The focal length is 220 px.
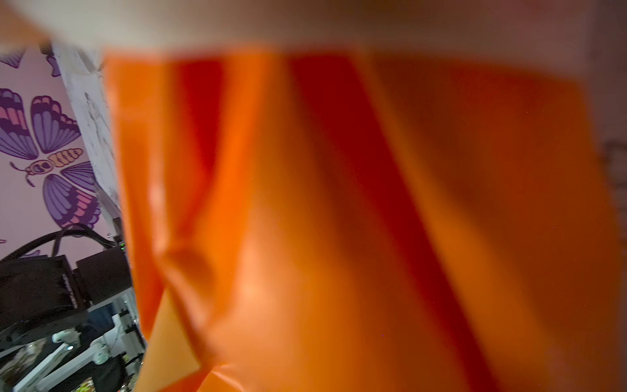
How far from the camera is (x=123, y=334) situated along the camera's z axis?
3.349ft

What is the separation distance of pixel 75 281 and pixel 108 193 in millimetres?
177

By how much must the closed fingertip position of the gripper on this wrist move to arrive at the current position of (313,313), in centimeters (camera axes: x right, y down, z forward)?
(0.3, -2.1, -3.7)

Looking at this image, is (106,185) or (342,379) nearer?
(342,379)

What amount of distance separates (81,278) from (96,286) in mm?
21

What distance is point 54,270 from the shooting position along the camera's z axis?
0.906 ft

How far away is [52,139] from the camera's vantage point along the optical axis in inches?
17.94

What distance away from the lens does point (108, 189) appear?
1.326 ft

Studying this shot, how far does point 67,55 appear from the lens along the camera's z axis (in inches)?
12.41

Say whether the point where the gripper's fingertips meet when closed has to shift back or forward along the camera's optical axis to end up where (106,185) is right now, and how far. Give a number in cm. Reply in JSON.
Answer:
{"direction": "forward", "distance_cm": 30.4}

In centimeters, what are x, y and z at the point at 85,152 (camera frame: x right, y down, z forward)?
(-50.5, -8.1, 50.1)

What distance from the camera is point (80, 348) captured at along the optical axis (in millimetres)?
948

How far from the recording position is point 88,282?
11.49 inches

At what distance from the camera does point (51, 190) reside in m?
0.475

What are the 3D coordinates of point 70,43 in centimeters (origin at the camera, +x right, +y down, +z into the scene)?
(-30.3, -17.6, 28.1)

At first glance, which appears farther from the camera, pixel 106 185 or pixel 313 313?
pixel 106 185

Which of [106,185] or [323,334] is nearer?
[323,334]

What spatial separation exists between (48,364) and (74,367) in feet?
0.297

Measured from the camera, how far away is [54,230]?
1.619 feet

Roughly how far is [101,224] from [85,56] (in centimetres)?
47.0

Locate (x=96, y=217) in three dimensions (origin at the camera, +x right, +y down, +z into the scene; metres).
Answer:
(-0.524, 0.062, 0.549)

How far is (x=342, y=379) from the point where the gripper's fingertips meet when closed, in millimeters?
41

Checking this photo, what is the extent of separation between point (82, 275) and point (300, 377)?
383 mm

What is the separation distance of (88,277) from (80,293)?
18 mm
